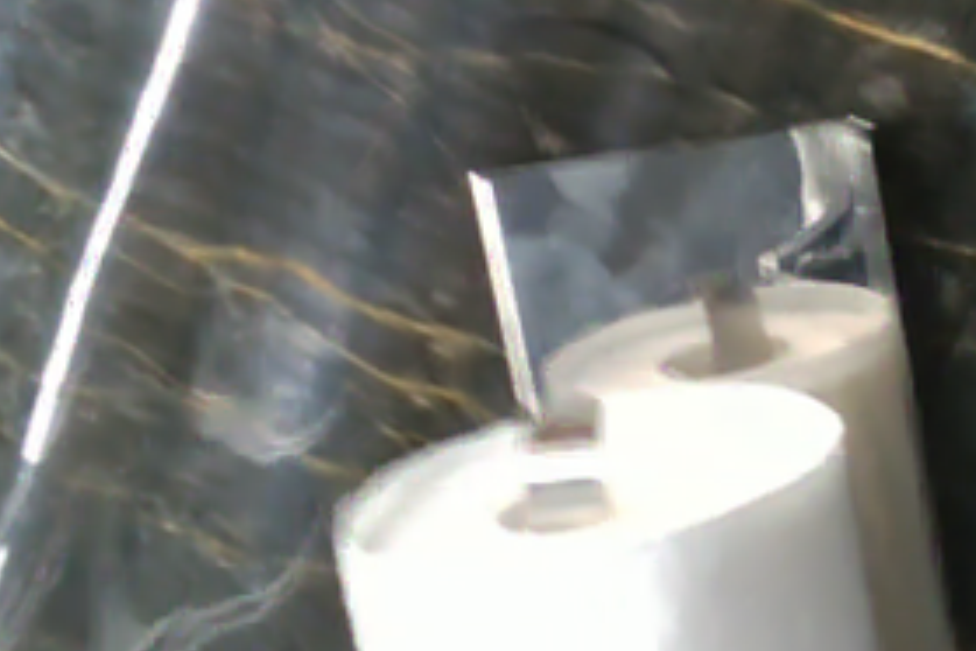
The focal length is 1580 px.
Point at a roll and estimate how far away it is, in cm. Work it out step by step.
Position in the image: (655, 628)
Edge pixels: (357, 648), (860, 557)
Size in pixels = √((860 − 357)² + (648 − 557)²) = 511 px
Real size ≈ 9.6 cm
Depth = focal length × real size / size in pixels = 1580 × 9.6 / 511 = 29.7 cm
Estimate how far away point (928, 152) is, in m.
0.35
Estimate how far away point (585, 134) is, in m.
0.37
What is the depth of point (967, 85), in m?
0.34
